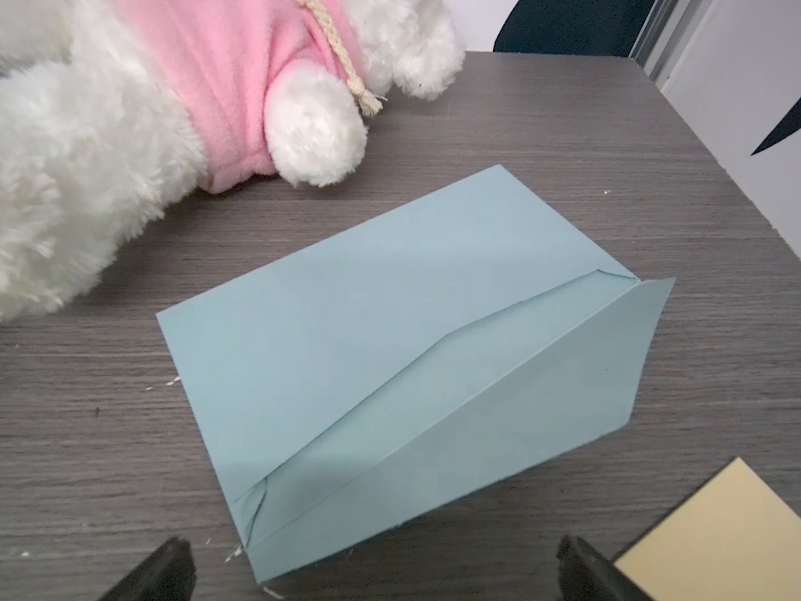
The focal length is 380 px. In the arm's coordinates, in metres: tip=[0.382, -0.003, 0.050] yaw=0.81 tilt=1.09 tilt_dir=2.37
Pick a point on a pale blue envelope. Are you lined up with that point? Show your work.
Pale blue envelope: at (360, 304)
Where the gripper would land if lowered straight down: (383, 574)
Gap right in the image ≈ -0.012 m
Gap up in the image ≈ 0.104 m
Image right, in the arm's axes = (cos(yaw), sin(yaw)) = (cos(0.81), sin(0.81)) = (0.689, 0.724)
Image up, in the arm's axes = (-sin(yaw), cos(yaw)) = (-0.724, 0.689)
Move = gap right × image right + gap up × image up = -0.012 × (0.689, 0.724) + 0.104 × (-0.724, 0.689) = (-0.084, 0.063) m
Goal = tip + move = (0.382, -0.003) + (-0.084, 0.063) = (0.298, 0.060) m
Distance to move = √((-0.084)² + 0.063²) = 0.105 m
Lined up (within 0.02 m)? 0.105 ≥ 0.02, so no
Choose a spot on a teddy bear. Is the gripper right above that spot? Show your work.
Teddy bear: at (38, 175)
Where the gripper would land if lowered straight down: (383, 574)
Gap right in the image ≈ -0.112 m
Gap up in the image ≈ 0.094 m
Image right, in the arm's axes = (cos(yaw), sin(yaw)) = (cos(0.81), sin(0.81)) = (0.689, 0.724)
Image up, in the arm's axes = (-sin(yaw), cos(yaw)) = (-0.724, 0.689)
Move = gap right × image right + gap up × image up = -0.112 × (0.689, 0.724) + 0.094 × (-0.724, 0.689) = (-0.145, -0.016) m
Goal = tip + move = (0.382, -0.003) + (-0.145, -0.016) = (0.237, -0.019) m
Distance to move = √((-0.145)² + (-0.016)²) = 0.146 m
Lined up (within 0.02 m)? 0.146 ≥ 0.02, so no
